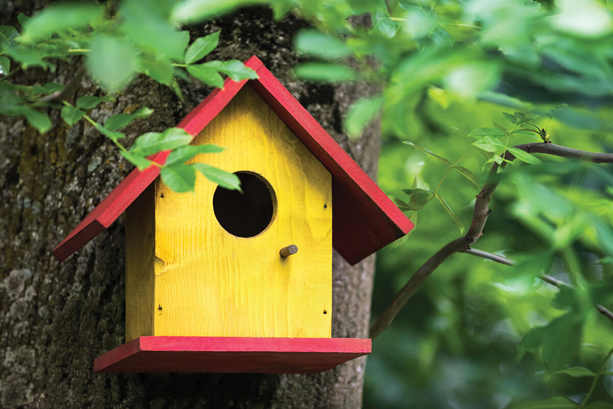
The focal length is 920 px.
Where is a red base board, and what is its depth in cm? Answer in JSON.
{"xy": [229, 354], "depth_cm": 63.3}
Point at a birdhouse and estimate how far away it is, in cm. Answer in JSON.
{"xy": [241, 243], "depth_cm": 68.1}
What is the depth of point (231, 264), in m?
0.675
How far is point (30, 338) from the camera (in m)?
0.767
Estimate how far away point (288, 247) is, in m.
0.675
